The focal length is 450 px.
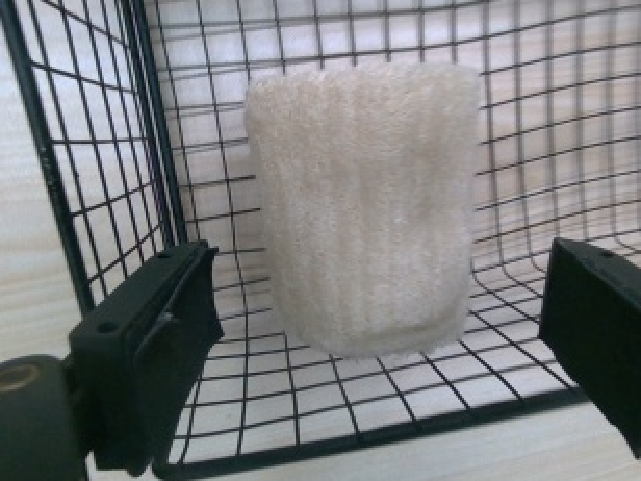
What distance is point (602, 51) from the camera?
0.175 meters

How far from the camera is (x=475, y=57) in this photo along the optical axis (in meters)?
0.170

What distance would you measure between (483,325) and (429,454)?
0.065 m

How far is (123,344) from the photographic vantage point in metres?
0.064

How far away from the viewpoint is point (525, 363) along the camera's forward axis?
0.651ft

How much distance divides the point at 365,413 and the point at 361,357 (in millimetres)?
84

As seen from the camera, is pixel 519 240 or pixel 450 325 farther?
pixel 519 240

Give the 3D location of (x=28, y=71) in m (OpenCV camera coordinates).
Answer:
(-0.048, -0.028, 0.075)

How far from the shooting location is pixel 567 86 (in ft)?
0.579

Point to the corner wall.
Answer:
(105, 144)

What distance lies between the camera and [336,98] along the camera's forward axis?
0.103 metres

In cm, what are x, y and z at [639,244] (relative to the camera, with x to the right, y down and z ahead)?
(14.1, 0.2, 19.3)

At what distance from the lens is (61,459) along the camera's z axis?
0.163 feet

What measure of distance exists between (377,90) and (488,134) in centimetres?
9.3

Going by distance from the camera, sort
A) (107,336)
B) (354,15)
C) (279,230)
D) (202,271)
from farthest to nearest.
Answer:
(354,15)
(279,230)
(202,271)
(107,336)

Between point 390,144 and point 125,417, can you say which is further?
point 390,144

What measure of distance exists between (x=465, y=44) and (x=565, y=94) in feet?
0.155

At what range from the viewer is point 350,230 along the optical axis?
0.369ft
